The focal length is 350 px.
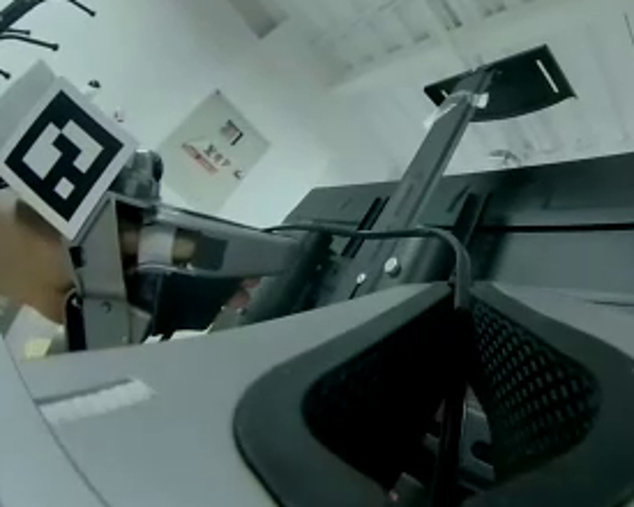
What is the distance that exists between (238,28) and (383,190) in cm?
201.7

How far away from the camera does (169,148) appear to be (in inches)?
74.67

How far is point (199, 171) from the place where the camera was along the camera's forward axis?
6.519ft

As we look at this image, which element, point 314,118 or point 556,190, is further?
point 314,118

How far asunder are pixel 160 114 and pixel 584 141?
245.2cm

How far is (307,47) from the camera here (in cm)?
216.9

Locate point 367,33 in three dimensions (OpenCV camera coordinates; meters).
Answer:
(0.228, -1.301, 1.822)

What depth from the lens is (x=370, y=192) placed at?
709 millimetres

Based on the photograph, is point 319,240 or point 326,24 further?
point 326,24

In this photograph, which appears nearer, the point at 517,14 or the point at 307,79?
the point at 517,14

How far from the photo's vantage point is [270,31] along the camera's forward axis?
2.050m

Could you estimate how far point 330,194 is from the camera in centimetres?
85.3

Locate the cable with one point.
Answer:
[450, 441]

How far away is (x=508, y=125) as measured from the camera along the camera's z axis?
180.7 cm

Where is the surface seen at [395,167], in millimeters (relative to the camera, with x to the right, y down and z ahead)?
(616, -687, 2772)

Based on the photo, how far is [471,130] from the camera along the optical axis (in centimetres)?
204.7

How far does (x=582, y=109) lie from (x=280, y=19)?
82.54 inches

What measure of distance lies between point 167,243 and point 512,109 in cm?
50.7
